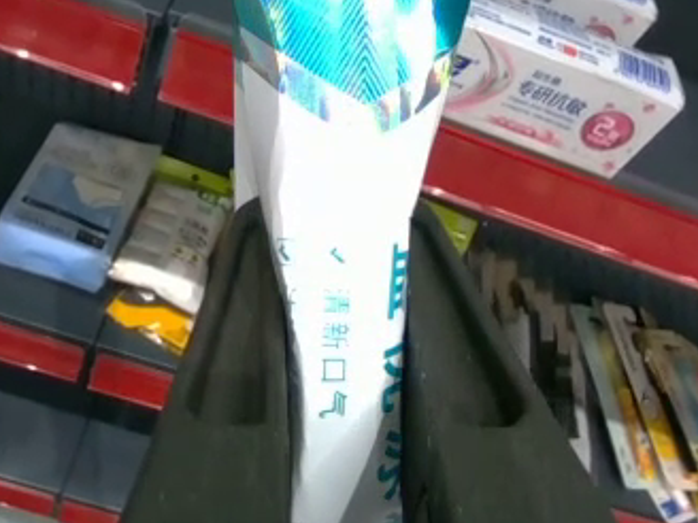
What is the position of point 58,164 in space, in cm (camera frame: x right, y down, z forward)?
(-32.7, -10.8, 75.2)

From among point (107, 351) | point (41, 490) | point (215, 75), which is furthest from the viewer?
point (41, 490)

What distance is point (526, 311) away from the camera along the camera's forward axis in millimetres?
875

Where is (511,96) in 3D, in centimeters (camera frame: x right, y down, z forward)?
(8.7, -9.1, 39.4)

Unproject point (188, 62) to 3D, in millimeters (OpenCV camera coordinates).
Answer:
(-90, -110, 377)

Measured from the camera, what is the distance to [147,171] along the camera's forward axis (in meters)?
0.797

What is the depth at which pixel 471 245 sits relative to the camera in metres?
0.888

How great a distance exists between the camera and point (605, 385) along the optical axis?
0.884 meters

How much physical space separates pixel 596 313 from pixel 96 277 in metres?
0.620

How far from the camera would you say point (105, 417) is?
1.080 meters

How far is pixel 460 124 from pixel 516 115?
0.099 feet

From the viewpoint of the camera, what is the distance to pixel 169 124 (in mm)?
863

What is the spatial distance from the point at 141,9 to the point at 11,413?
0.872m

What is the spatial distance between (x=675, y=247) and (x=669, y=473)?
0.498 m

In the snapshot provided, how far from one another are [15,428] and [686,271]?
952mm

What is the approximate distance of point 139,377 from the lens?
71.8cm

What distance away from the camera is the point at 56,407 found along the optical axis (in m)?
1.068

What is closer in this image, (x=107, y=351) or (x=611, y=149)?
(x=611, y=149)

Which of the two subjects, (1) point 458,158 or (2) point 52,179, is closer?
(1) point 458,158

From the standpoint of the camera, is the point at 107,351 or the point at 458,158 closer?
the point at 458,158

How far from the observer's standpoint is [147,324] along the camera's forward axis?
0.729 meters

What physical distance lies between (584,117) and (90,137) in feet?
1.933

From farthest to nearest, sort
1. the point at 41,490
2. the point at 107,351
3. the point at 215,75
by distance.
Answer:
1. the point at 41,490
2. the point at 107,351
3. the point at 215,75
